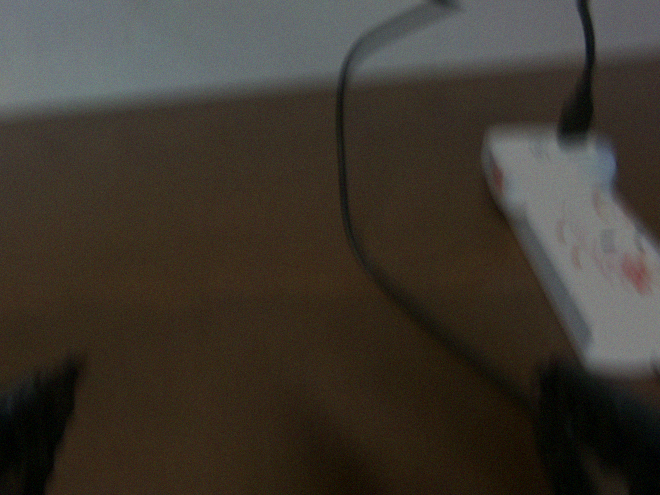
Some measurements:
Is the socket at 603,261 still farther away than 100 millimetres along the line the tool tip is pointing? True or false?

True

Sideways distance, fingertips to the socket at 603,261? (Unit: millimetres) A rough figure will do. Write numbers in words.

Right one hundred sixty-nine millimetres

